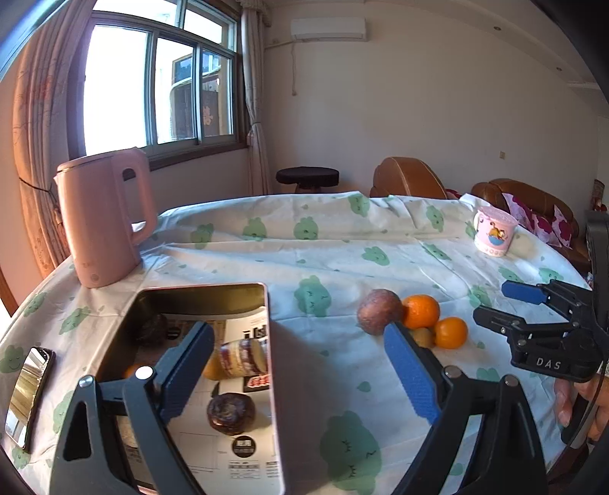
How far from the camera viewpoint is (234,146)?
1.921m

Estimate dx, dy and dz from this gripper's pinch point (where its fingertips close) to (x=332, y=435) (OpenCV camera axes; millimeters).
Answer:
(25, 94, 5)

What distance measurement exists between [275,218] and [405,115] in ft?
7.762

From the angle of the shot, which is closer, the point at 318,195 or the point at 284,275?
the point at 284,275

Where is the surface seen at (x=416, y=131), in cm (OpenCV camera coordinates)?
(125.0, -136.1, 194.6)

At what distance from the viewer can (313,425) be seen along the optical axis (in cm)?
14.4

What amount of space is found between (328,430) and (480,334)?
0.209m

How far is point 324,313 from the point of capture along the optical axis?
254 millimetres

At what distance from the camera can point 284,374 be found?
0.615ft

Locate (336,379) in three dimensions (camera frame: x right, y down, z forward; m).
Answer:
(0.033, 0.103, 0.181)

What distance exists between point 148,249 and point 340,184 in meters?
2.338

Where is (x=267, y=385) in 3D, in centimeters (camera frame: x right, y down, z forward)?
(-2.5, 10.4, 17.2)

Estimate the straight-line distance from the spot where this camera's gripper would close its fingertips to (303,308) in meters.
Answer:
0.134

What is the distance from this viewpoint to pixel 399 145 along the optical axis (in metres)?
2.074

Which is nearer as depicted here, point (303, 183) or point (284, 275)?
point (284, 275)

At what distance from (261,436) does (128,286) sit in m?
0.302

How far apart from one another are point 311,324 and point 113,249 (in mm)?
333

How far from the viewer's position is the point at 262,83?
1850 mm

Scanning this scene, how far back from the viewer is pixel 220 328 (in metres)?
0.233

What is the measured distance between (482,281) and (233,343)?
1.193ft

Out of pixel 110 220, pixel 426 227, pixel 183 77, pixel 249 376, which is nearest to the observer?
pixel 249 376

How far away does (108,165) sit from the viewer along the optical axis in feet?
0.809

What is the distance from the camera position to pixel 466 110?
1626 millimetres

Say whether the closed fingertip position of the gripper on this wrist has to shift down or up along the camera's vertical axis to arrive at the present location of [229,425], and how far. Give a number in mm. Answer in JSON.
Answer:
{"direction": "down", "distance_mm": 76}

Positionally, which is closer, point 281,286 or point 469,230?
point 281,286

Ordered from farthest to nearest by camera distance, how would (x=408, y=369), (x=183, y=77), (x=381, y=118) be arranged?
1. (x=381, y=118)
2. (x=183, y=77)
3. (x=408, y=369)

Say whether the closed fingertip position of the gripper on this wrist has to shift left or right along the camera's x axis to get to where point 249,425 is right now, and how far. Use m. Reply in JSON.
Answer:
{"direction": "left", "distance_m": 0.034}
